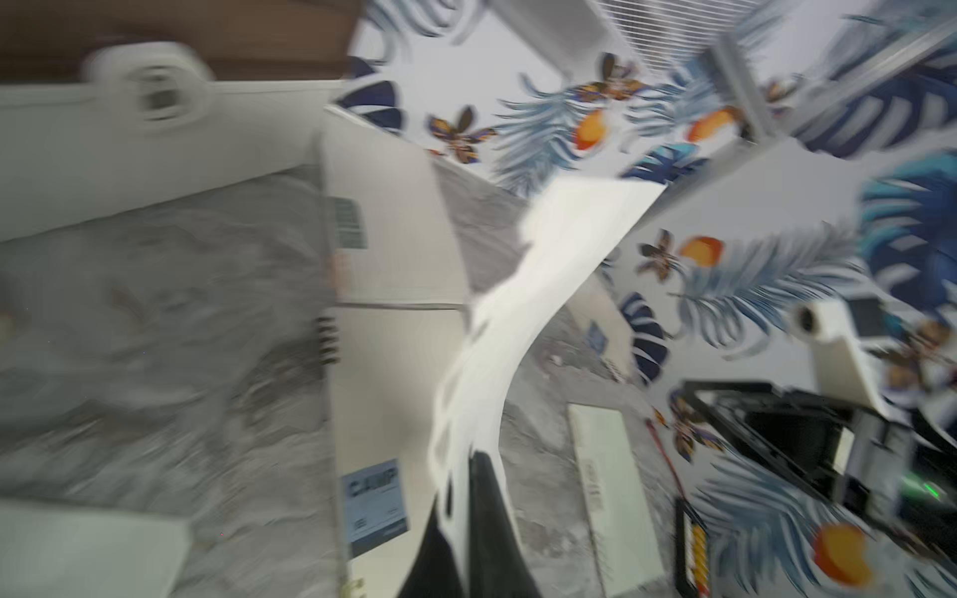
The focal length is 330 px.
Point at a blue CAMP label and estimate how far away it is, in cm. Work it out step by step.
Pixel: (376, 497)
Edge pixels: (343, 513), (404, 503)
Size in the image = √((404 - 343)² + (513 - 503)²) = 62 px
Physical size ≈ 5.3 cm
Distance from the camera = focal length · physical size / size in the image = 330 · 5.3 / 62 = 28.2 cm
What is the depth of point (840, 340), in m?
0.264
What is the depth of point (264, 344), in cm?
28.9
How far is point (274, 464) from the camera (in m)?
0.258
